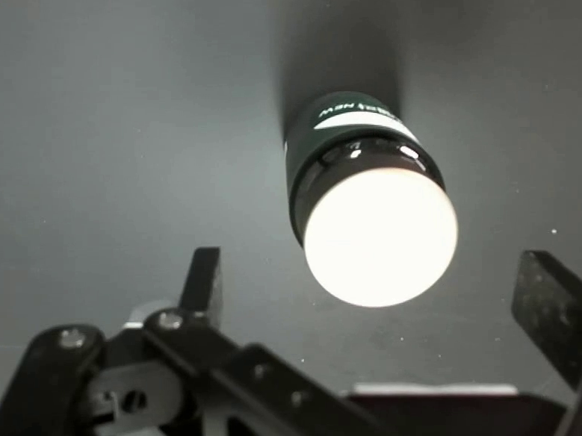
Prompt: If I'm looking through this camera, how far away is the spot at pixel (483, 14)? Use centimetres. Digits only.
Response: 27.9

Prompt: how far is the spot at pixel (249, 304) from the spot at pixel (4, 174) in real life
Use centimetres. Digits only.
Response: 16.2

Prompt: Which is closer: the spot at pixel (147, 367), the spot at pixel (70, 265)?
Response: spot at pixel (147, 367)

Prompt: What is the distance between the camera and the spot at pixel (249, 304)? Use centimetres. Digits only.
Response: 34.5

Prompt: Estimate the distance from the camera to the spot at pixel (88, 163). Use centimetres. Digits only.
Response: 30.3

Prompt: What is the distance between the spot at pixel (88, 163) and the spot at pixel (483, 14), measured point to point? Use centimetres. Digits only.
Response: 22.4

